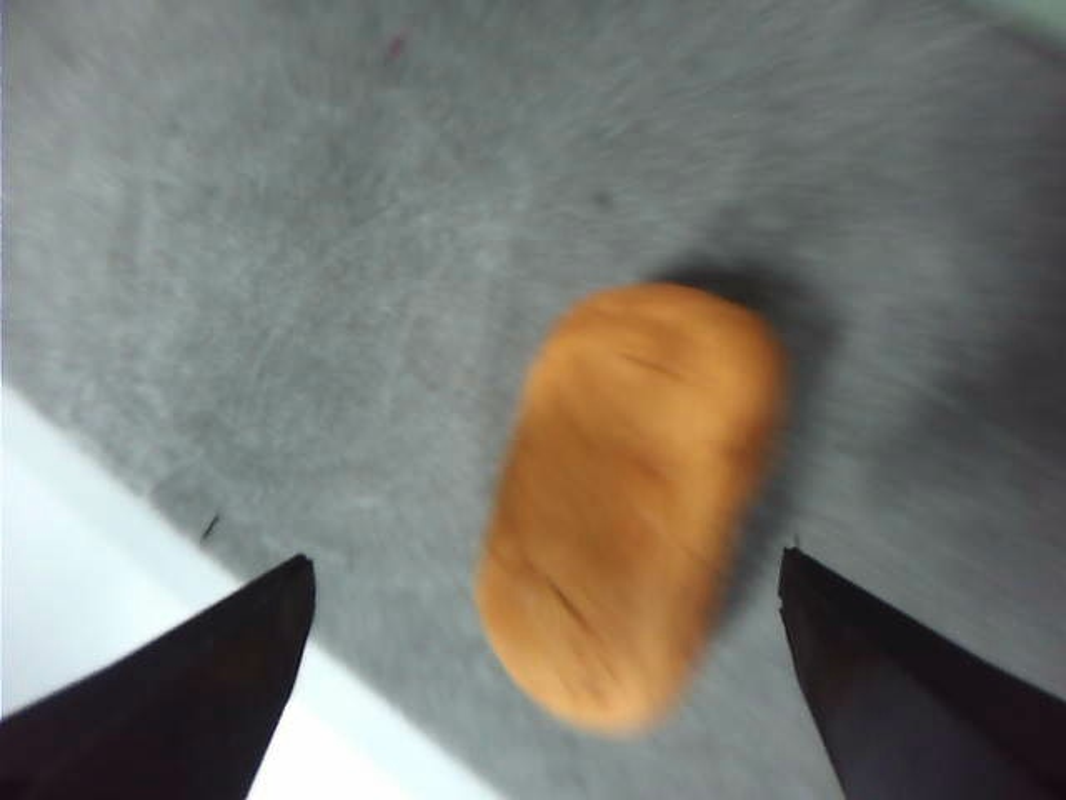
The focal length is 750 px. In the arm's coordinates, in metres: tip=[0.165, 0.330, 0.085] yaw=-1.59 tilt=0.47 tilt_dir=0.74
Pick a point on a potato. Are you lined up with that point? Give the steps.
Potato: at (633, 499)
Spot straight below the gripper: (571, 562)
Gap right in the image: about 0.011 m
Gap up in the image: about 0.012 m
Image right, in the arm's axes = (cos(yaw), sin(yaw)) = (cos(-1.59), sin(-1.59)) = (-0.019, -1.000)
Image up, in the arm's axes = (-sin(yaw), cos(yaw)) = (1.000, -0.019)
Move = gap right * image right + gap up * image up = 0.011 * (-0.019, -1.000) + 0.012 * (1.000, -0.019) = (0.012, -0.011) m
Goal = tip + move = (0.165, 0.330) + (0.012, -0.011) = (0.177, 0.319) m
Length of the move = sqrt(0.012^2 + (-0.011)^2) = 0.016 m
Lined up (within 0.02 m)? 0.016 < 0.02, so yes
